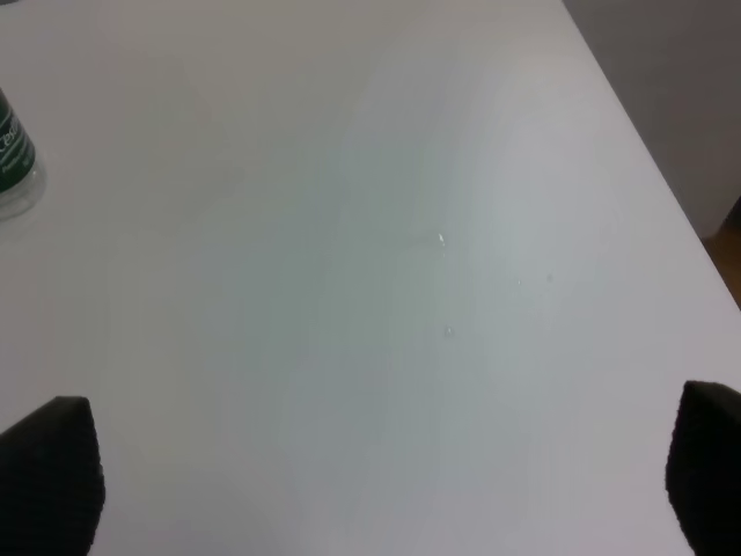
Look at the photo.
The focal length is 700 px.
In the gripper's forward direction, the gap from the tips to the bottle seen at (21, 170) measures 34.4 cm.
To center on the bottle seen at (21, 170), the arm must translate left.
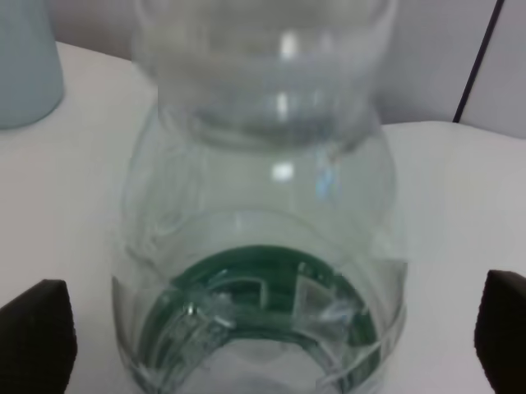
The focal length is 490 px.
In the gripper's forward direction, the gap from the tips to the bottle seen at (31, 84) measures 20.3 cm.
To center on the bottle seen at (31, 84), the arm must translate left.
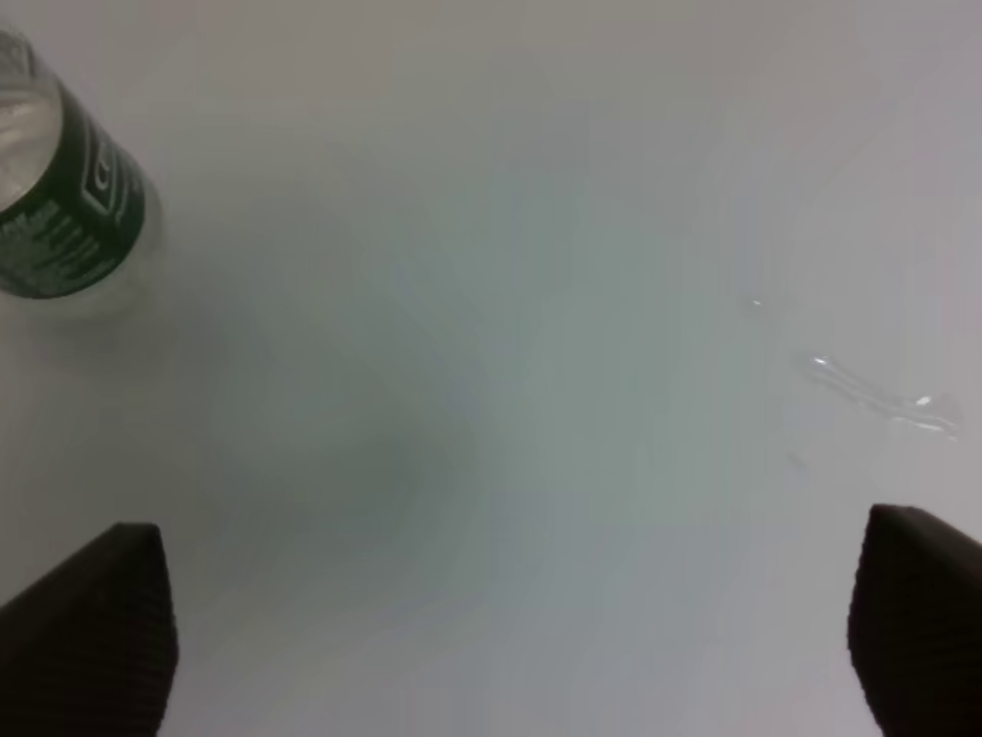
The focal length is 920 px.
In the gripper's forward direction, the gap from the tips to the bottle seen at (80, 208) measures 15.0 cm.
To center on the bottle seen at (80, 208), the arm must translate left.
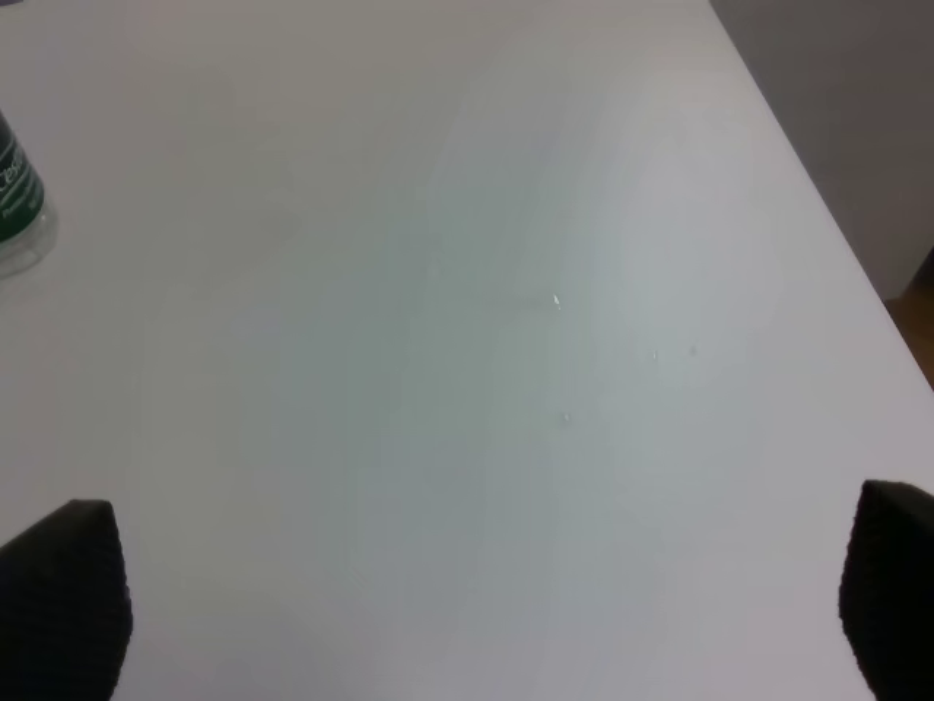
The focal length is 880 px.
In the gripper's forward direction, the gap from the tips to the bottle seen at (26, 215) measures 34.3 cm.
To center on the bottle seen at (26, 215), the arm must translate left.
